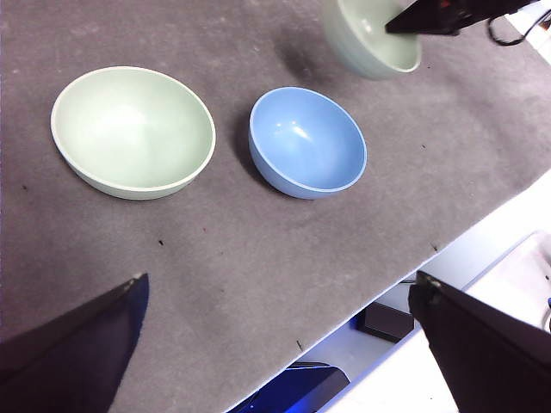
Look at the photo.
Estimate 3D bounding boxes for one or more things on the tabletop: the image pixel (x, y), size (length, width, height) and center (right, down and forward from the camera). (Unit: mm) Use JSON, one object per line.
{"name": "blue bowl", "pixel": [303, 143], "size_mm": [139, 134, 57], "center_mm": [28, -64, 444]}

